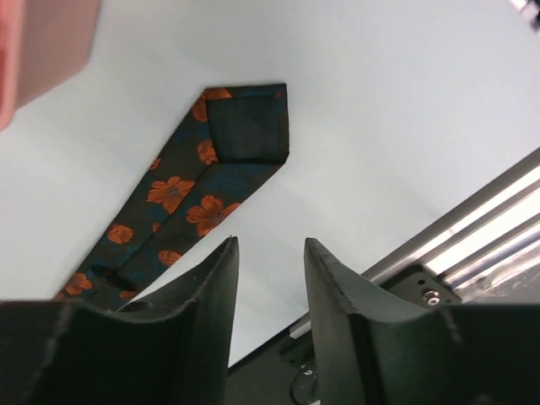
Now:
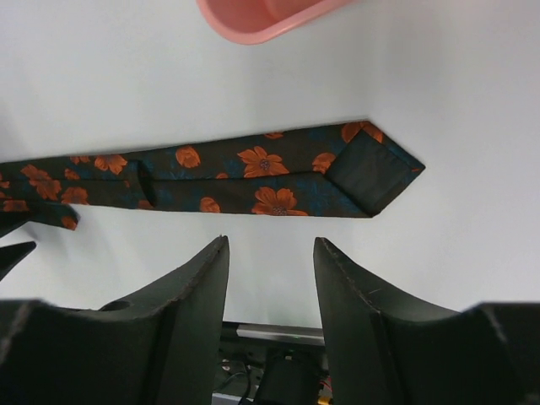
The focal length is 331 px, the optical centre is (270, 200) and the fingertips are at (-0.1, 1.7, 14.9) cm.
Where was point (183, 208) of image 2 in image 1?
[155, 275]
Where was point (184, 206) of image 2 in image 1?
[153, 272]
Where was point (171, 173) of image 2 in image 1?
[122, 255]
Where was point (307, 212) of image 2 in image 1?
[236, 201]
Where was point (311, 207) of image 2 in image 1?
[235, 195]
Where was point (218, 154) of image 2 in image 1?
[136, 213]
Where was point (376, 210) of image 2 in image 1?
[284, 152]
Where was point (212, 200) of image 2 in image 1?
[165, 251]
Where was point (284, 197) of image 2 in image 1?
[210, 204]
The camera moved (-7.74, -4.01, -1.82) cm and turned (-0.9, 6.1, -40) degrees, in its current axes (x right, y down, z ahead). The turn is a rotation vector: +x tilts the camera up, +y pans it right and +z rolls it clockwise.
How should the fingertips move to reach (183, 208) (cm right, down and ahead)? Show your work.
In image 1: (155, 275)
Lens distortion: small
Without the rotation = (155, 275) rotated by (0.9, -6.1, 40) degrees = (96, 166)
Parallax in x = 96 - 183 = -87 px
Pixels from centre = 96 - 270 = -174 px
Depth = (focal length · move right - pixels from centre · move ahead) / parallax = (331 · (-7.74) - (-174) · (-1.82)) / (-87) = (-2561.94 - 316.68) / (-87) = -2878.62 / (-87) = 33.1 cm
Right of the camera = (x - centre x) · depth / focal length = (183 - 270) · 33.1 / 331 = -8.7 cm
Down from the camera = (y - centre y) · depth / focal length = (208 - 200) · 33.1 / 331 = 0.8 cm
From the fingertips = (right, down, depth) - fingertips = (-8.7, 0.8, 33.1) - (-0.1, 1.7, 14.9) = (-8.6, -0.9, 18.2) cm
Between the fingers? no
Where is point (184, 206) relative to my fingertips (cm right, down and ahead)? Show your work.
In image 1: (153, 272)
Lens distortion: small
Without the rotation = (153, 272) rotated by (0.9, -6.1, 40) degrees = (96, 162)
Parallax in x = 96 - 184 = -88 px
Pixels from centre = 96 - 270 = -174 px
Depth = (focal length · move right - pixels from centre · move ahead) / parallax = (331 · (-7.74) - (-174) · (-1.82)) / (-88) = (-2561.94 - 316.68) / (-88) = -2878.62 / (-88) = 32.7 cm
Right of the camera = (x - centre x) · depth / focal length = (184 - 270) · 32.7 / 331 = -8.5 cm
Down from the camera = (y - centre y) · depth / focal length = (206 - 200) · 32.7 / 331 = 0.6 cm
From the fingertips = (right, down, depth) - fingertips = (-8.5, 0.6, 32.7) - (-0.1, 1.7, 14.9) = (-8.4, -1.1, 17.8) cm
Between the fingers? no
